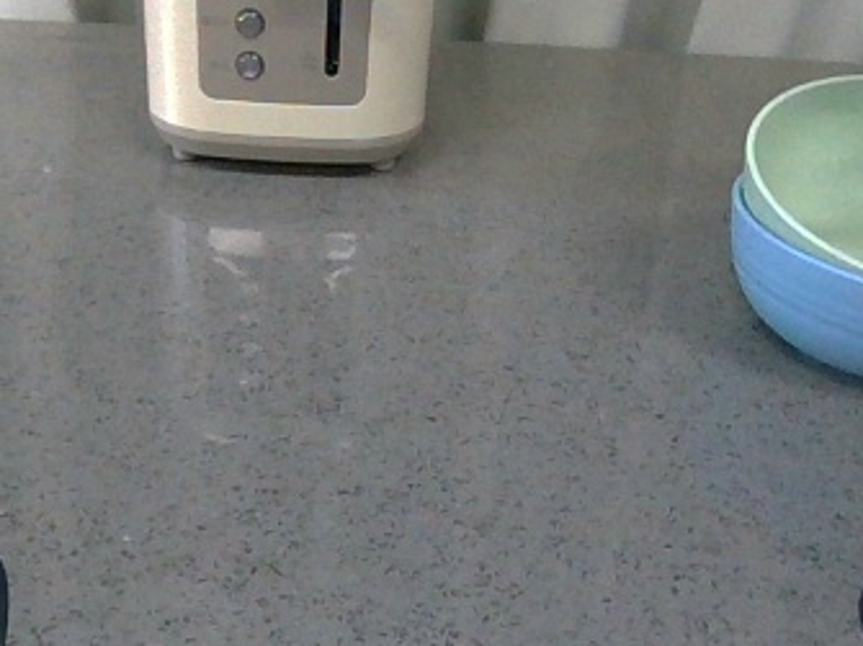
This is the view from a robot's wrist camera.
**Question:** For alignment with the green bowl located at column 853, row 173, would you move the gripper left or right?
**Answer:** right

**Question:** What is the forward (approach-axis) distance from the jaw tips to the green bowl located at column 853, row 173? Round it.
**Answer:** 0.35 m

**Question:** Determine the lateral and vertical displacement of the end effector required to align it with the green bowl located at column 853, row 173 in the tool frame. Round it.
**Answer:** right: 0.22 m and down: 0.08 m

